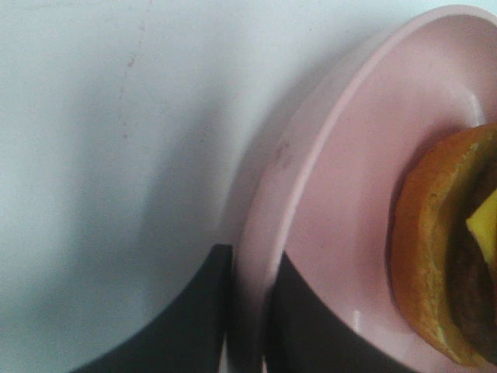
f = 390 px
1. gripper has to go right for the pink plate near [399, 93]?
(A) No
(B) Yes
(B)
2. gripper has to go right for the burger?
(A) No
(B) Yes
(B)
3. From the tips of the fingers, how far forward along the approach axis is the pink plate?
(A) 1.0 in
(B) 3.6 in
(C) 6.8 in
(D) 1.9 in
(D)
